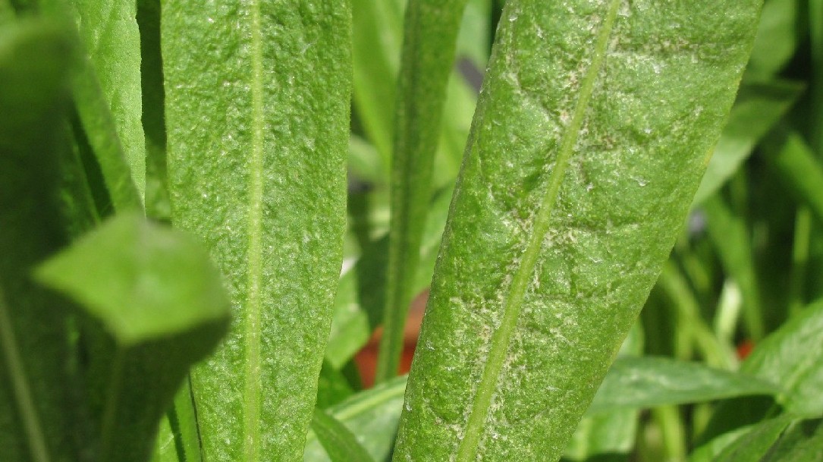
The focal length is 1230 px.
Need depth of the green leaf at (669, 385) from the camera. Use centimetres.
22.2 centimeters

